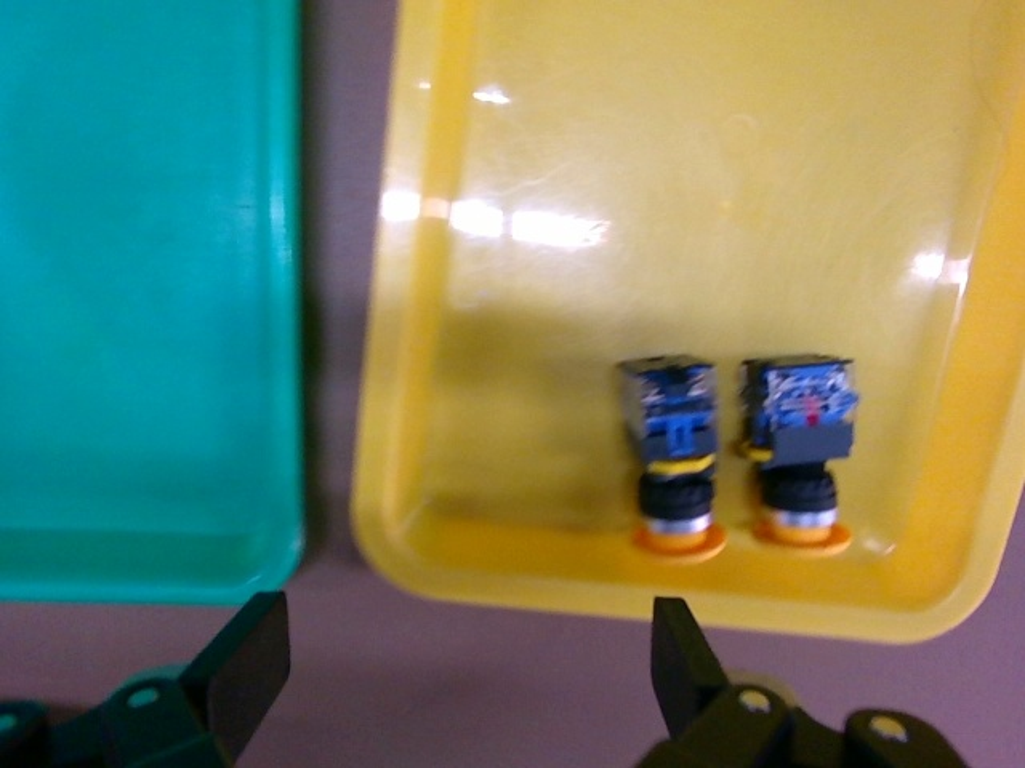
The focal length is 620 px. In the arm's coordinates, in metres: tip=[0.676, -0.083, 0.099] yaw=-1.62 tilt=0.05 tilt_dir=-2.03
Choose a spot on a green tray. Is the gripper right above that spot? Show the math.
Green tray: pixel (151, 455)
Going straight down, the gripper lands at: (477, 494)
Offset right in the picture ≈ -0.135 m
Offset up in the picture ≈ 0.019 m
Picture right, in the arm's axes = (cos(yaw), sin(yaw)) = (cos(-1.62), sin(-1.62)) = (-0.049, -0.999)
Picture up, in the arm's axes = (-sin(yaw), cos(yaw)) = (0.999, -0.049)
Move = offset right · picture right + offset up · picture up = -0.135 · (-0.049, -0.999) + 0.019 · (0.999, -0.049) = (0.026, 0.134) m
Target = tip + move = (0.676, -0.083) + (0.026, 0.134) = (0.702, 0.051) m
Length of the move = √(0.026² + 0.134²) = 0.136 m
Lined up (within 0.02 m)? 0.136 ≥ 0.02, so no
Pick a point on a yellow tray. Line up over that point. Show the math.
Yellow tray: pixel (724, 183)
Going straight down, the gripper lands at: (477, 494)
Offset right in the picture ≈ 0.101 m
Offset up in the picture ≈ 0.127 m
Picture right, in the arm's axes = (cos(yaw), sin(yaw)) = (cos(-1.62), sin(-1.62)) = (-0.049, -0.999)
Picture up, in the arm's axes = (-sin(yaw), cos(yaw)) = (0.999, -0.049)
Move = offset right · picture right + offset up · picture up = 0.101 · (-0.049, -0.999) + 0.127 · (0.999, -0.049) = (0.122, -0.107) m
Target = tip + move = (0.676, -0.083) + (0.122, -0.107) = (0.798, -0.190) m
Length of the move = √(0.122² + (-0.107)²) = 0.162 m
Lined up to begin with (within 0.02 m)? 0.162 ≥ 0.02, so no
